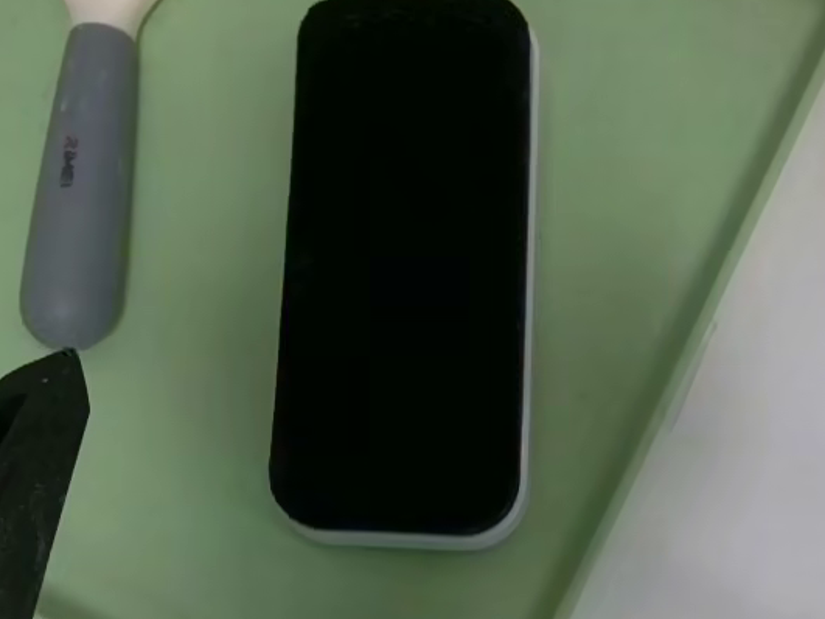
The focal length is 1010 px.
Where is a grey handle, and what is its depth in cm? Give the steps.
Position in the image: (76, 252)
Endpoints: (39, 181), (130, 191)
Apparent size = sqrt((130 - 39)**2 + (191 - 181)**2) = 92 px
True size ~ 2.2 cm
Distance from the camera = focal length * true size / apparent size = 1010 * 2.2 / 92 = 24.2 cm
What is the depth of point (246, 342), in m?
0.26
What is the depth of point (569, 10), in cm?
26.4
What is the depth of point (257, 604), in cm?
24.9
